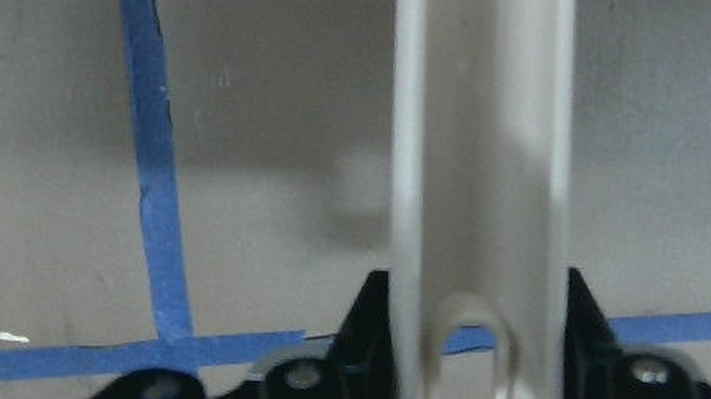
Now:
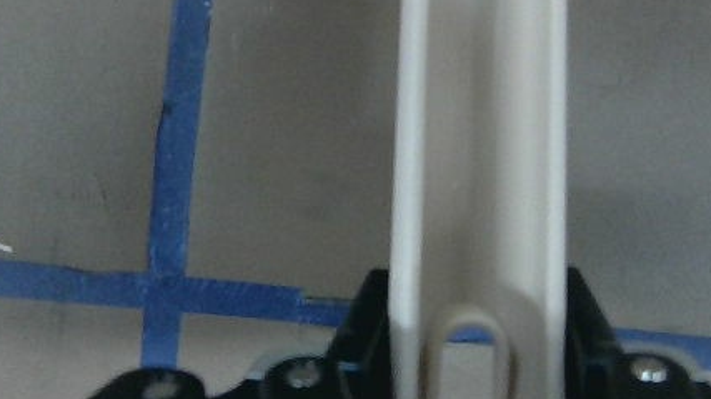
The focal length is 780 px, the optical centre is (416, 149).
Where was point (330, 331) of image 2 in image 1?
hidden
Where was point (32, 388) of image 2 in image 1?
out of view
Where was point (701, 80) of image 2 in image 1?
[661, 84]
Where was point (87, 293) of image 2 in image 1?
[107, 365]
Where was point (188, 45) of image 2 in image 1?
[152, 131]
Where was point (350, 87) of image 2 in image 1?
[317, 145]
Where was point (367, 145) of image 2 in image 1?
[343, 196]
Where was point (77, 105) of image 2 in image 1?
[58, 203]
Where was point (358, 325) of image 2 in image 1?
on the gripper
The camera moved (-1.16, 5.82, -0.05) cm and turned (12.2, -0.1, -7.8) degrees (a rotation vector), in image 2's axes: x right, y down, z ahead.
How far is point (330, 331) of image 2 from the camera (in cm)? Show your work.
Same point in image 1: hidden, so can't triangulate
Depth by eye ≈ 21.8 cm
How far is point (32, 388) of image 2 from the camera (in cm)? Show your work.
Same point in image 1: out of view, so can't triangulate
Depth by eye ≈ 21.2 cm
